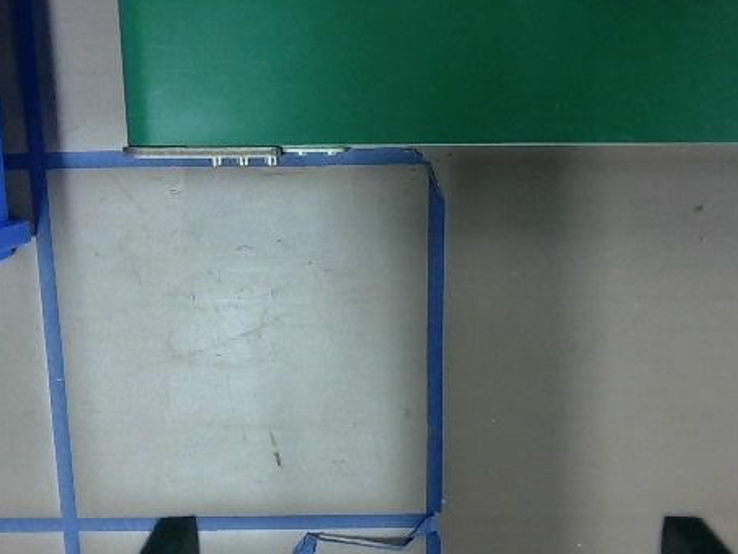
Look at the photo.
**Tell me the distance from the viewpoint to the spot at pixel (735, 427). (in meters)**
0.49

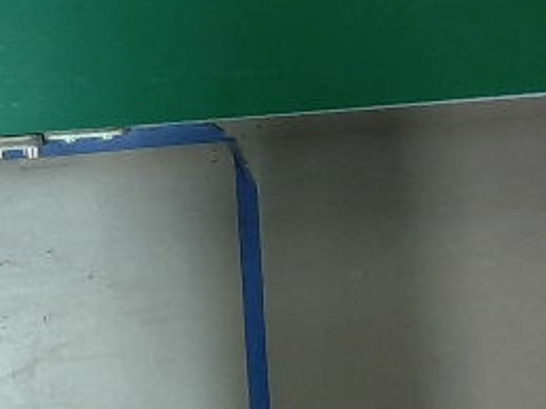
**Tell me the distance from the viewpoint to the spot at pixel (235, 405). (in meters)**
0.48

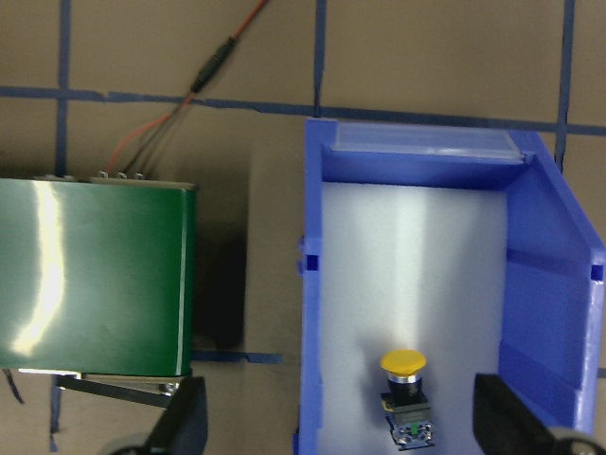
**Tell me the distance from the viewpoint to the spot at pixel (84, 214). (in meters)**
0.35

